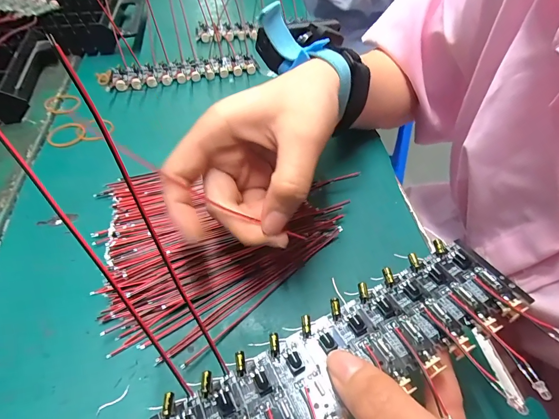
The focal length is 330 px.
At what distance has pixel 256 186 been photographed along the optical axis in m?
0.205

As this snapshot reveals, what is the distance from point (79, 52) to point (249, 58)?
20.5 centimetres

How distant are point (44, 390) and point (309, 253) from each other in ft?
0.537

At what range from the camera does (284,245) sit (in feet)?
0.572

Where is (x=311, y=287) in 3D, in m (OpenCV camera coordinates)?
(0.020, 0.050, 0.210)

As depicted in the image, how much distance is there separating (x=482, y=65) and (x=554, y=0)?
0.067 m

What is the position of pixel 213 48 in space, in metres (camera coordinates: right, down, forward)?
(-0.082, -0.200, 0.408)

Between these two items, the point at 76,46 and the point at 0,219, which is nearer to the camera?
the point at 0,219

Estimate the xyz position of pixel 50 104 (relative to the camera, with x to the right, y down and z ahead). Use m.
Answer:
(-0.229, -0.105, 0.329)

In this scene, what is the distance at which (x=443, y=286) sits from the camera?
6.10 inches

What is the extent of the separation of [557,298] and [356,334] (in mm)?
122

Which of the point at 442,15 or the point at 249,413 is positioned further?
the point at 442,15

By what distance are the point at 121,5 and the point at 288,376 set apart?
53.5 centimetres

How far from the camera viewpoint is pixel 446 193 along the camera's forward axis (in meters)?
0.391

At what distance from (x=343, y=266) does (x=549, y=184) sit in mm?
128

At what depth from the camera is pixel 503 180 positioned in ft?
0.677

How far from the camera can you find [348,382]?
0.121 metres

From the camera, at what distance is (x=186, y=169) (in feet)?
0.558

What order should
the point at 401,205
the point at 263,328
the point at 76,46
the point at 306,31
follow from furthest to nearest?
the point at 76,46 > the point at 401,205 > the point at 306,31 > the point at 263,328

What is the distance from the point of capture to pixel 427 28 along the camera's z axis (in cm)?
26.3

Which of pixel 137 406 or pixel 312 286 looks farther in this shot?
pixel 312 286

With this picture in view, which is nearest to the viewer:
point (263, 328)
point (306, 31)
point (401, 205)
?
point (263, 328)

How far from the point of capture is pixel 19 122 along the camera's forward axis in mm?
305
